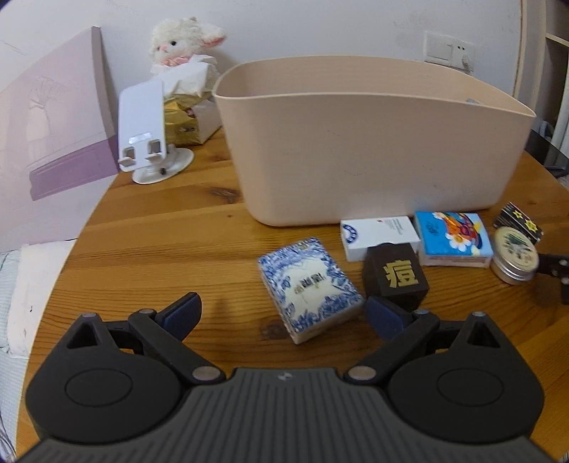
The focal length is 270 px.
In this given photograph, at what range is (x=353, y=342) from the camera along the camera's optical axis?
6.07 inches

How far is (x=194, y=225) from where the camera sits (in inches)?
9.74

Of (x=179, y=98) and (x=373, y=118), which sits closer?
(x=373, y=118)

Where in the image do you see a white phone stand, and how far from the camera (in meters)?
[146, 132], 0.278 meters

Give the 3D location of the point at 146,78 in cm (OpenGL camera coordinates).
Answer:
(-33.2, 37.0, -49.3)

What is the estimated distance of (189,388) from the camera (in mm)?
57

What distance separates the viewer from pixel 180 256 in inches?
8.64

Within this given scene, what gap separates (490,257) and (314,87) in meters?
0.282

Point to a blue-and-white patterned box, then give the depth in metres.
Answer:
[309, 289], 0.161 metres

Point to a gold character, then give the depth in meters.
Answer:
[395,276], 0.150 meters

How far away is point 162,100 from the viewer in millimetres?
275

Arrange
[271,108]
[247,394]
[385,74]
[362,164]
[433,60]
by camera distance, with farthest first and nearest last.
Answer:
[433,60]
[385,74]
[362,164]
[271,108]
[247,394]

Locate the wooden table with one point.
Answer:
(160, 242)

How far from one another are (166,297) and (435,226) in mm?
221

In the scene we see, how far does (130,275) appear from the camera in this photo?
0.207 meters

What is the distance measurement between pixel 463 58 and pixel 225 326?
813 mm

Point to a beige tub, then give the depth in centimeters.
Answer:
(373, 150), 16.2 centimeters

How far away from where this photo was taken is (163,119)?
0.917ft

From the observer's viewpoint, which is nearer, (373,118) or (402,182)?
(373,118)

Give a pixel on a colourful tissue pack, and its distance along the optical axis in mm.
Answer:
(453, 237), 179 mm

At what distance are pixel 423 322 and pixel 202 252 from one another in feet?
0.606

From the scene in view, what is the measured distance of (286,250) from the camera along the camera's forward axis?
18.5 cm

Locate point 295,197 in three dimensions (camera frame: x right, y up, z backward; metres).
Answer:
(0.008, 0.027, -0.197)
